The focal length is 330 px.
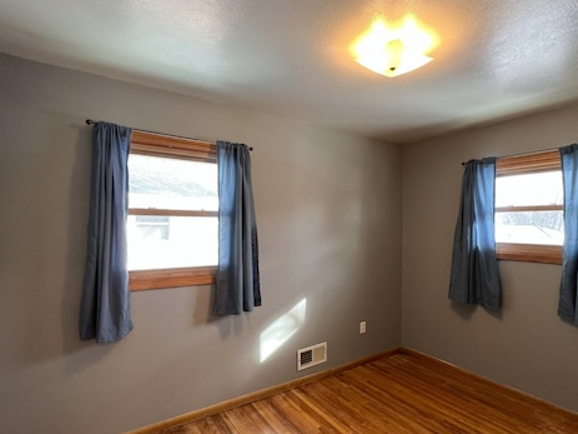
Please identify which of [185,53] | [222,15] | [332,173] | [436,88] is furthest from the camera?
[332,173]

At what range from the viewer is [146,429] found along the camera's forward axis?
7.61 ft

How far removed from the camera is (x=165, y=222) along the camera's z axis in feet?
8.12

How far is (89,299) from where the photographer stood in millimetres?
2107

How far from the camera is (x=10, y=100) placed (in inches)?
79.6

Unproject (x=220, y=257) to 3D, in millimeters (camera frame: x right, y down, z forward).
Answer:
(-528, 321, 2601)

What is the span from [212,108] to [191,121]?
0.22 meters

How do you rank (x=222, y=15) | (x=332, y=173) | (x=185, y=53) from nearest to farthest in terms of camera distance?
(x=222, y=15) < (x=185, y=53) < (x=332, y=173)

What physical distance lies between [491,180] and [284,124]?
6.54 ft

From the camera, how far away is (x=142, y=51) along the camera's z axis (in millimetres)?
1938

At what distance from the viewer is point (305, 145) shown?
3.12 meters

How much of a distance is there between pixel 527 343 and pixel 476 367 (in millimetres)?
578

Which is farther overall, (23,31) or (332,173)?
(332,173)

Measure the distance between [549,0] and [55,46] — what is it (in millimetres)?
2451

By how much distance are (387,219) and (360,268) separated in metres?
0.68

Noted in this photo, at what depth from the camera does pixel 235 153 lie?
104 inches

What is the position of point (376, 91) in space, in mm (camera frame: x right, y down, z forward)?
(646, -902, 2379)

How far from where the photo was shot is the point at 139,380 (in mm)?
2317

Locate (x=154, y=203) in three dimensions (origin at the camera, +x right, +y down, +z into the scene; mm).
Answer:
(-961, -92, 2435)

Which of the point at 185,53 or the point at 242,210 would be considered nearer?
the point at 185,53

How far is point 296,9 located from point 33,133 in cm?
170

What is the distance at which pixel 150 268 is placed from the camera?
7.87 feet

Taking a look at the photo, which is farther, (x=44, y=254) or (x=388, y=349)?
(x=388, y=349)
